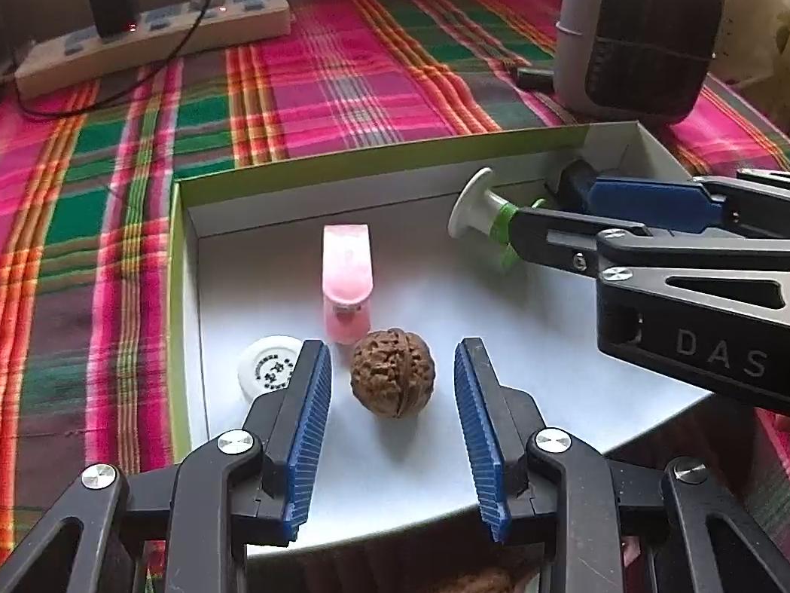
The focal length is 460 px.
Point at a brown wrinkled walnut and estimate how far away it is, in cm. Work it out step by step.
Pixel: (389, 366)
Edge pixels: (393, 328), (393, 417)
Apparent size = 417 - 328 = 89 px
True size ≈ 2.9 cm
Depth = focal length * true size / apparent size = 460 * 2.9 / 89 = 15.0 cm
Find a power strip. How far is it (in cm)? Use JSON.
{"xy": [251, 16], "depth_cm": 34.1}
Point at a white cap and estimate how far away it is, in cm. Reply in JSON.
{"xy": [263, 366], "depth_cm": 14.1}
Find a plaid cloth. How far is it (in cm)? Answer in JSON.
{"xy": [16, 359], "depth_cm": 15.1}
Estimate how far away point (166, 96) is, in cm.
29.6
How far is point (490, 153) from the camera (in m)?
0.217
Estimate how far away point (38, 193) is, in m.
0.220
